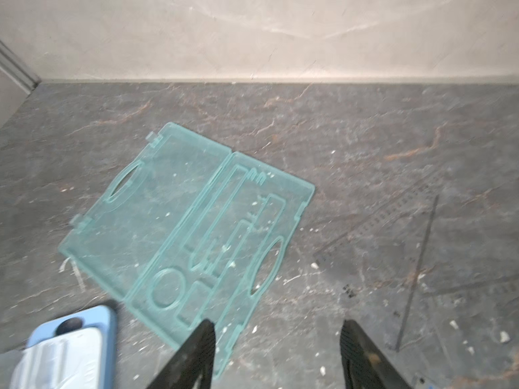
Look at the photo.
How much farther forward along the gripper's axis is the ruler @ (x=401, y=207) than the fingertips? ~8.7 inches
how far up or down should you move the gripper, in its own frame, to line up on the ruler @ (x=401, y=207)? Down: 2.4 inches
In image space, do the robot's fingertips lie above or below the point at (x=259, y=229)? Below
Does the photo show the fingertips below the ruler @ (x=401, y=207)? Yes
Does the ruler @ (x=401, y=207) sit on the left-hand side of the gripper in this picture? No
